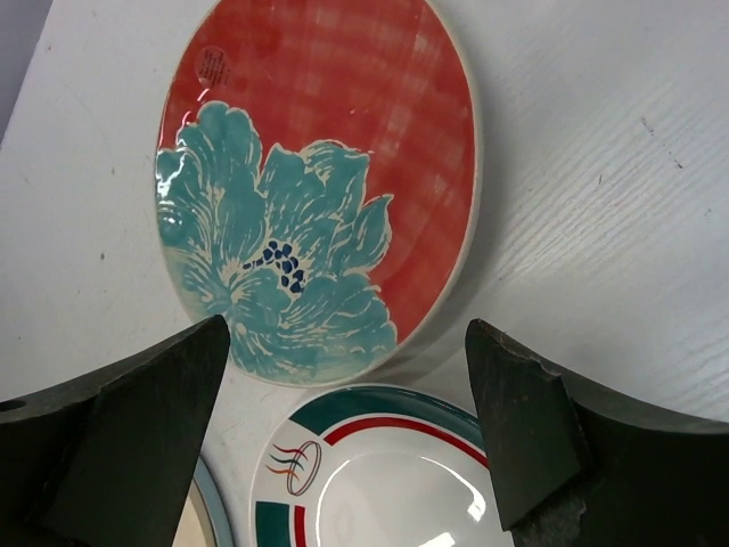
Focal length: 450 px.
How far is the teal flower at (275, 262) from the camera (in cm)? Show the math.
Real span: about 12.9 cm
Opposite edges: (272, 148), (280, 382)
Span in pixels = sqrt((280 - 272)^2 + (382 - 148)^2) = 234 px
Depth = focal length * real span / span in pixels = 450 * 12.9 / 234 = 24.8 cm
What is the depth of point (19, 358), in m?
0.495
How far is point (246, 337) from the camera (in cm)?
25.7
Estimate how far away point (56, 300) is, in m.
0.435
